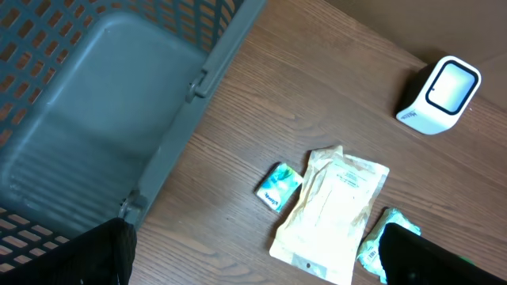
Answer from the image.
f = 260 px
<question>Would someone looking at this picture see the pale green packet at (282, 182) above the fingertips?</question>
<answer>yes</answer>
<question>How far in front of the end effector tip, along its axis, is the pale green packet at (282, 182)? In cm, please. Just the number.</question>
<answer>29</answer>
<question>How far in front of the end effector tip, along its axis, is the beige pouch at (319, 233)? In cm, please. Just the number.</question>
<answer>25</answer>
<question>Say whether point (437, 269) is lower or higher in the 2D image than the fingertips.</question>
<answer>lower</answer>
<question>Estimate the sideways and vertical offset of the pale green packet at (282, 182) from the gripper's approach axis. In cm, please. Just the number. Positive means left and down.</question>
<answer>(-5, 18)</answer>
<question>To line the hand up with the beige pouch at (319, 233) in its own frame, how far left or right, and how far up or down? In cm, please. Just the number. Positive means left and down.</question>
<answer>(-11, 26)</answer>
